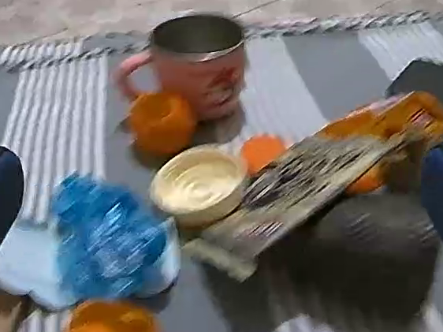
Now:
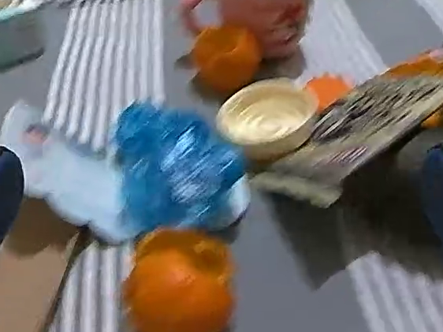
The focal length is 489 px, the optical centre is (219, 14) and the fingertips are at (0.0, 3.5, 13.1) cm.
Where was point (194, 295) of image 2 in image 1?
out of view
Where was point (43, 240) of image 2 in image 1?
out of view
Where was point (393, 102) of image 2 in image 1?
[319, 168]
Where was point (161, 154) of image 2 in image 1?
[89, 229]
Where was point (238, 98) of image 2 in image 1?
[172, 165]
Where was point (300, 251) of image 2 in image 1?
[229, 316]
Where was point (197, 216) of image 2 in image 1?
[121, 290]
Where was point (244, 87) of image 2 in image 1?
[179, 153]
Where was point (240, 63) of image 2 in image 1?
[174, 129]
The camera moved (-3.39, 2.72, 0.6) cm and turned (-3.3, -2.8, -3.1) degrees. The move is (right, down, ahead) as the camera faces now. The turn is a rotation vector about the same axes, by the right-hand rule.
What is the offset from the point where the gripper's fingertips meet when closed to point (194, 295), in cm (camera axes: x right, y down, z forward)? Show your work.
Match in image 1: out of view, so can't triangulate
Estimated depth ≈ 17.4 cm
Right of the camera ≈ -1.0 cm
Down from the camera ≈ 11.4 cm
From the fingertips = (right, down, depth) - fingertips = (-1.0, 11.4, 17.4) - (0.0, 3.5, 13.1) = (-1.0, 7.9, 4.3) cm
Between the fingers? no
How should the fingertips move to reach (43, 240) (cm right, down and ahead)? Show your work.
Match in image 1: out of view, so can't triangulate
Estimated depth ≈ 23.0 cm
Right of the camera ≈ -9.4 cm
Down from the camera ≈ 12.1 cm
From the fingertips = (right, down, depth) - fingertips = (-9.4, 12.1, 23.0) - (0.0, 3.5, 13.1) = (-9.4, 8.6, 9.9) cm
Between the fingers? no
